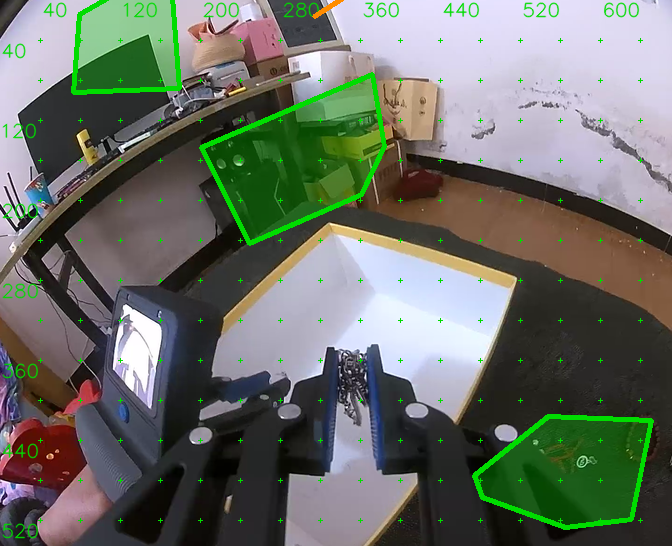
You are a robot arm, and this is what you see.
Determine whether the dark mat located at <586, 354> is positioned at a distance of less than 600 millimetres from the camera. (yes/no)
yes

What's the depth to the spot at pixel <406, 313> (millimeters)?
It's about 365 millimetres away.

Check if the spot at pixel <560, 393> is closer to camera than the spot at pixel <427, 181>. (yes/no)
yes

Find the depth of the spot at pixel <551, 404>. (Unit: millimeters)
It's about 224 millimetres away.

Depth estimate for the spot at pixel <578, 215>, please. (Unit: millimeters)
Looks like 1058 millimetres.

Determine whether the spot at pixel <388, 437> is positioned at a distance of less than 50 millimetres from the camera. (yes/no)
no

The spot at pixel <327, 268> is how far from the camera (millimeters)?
Maybe 392 millimetres.

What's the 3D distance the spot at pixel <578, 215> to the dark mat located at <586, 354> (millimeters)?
About 1295 millimetres, straight-line.

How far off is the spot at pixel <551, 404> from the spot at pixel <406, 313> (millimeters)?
Best guess: 220 millimetres.

